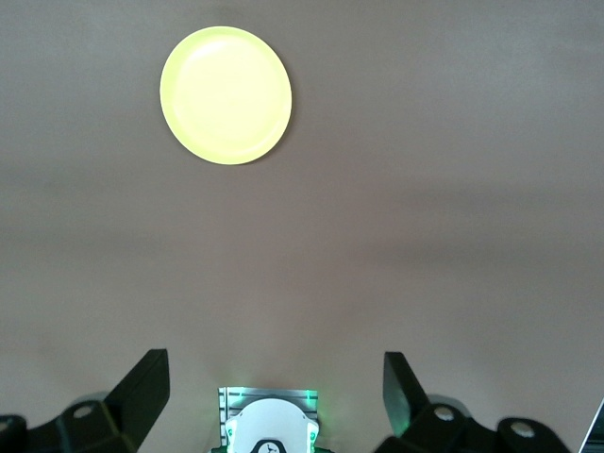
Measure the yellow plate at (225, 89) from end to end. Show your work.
Actual size: about 18.6 cm
Edges: (225, 26), (225, 163)
Size in pixels = 163 - 26 = 137 px
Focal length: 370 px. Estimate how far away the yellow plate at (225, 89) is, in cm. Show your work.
Depth = focal length * actual size / size in pixels = 370 * 18.6 / 137 = 50.2 cm
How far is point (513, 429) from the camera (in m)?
0.095
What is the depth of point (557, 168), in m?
0.569
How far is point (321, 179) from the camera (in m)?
0.574
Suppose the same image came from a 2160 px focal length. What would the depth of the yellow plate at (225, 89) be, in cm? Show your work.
Depth = focal length * actual size / size in pixels = 2160 * 18.6 / 137 = 293.3 cm
